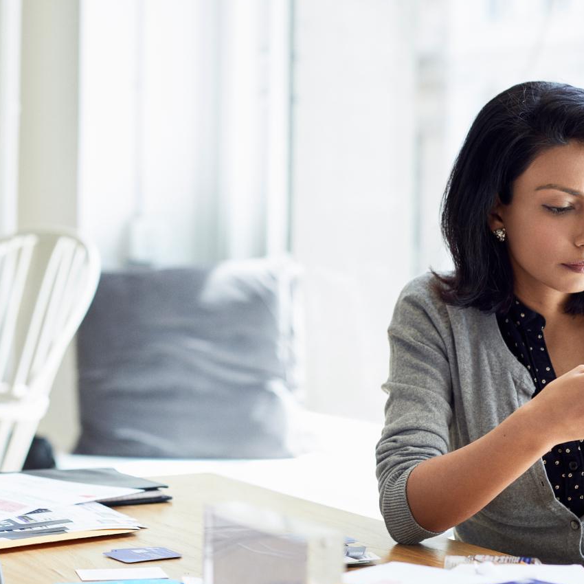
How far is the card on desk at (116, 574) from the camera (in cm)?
102.1
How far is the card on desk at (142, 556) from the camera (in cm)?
108.8
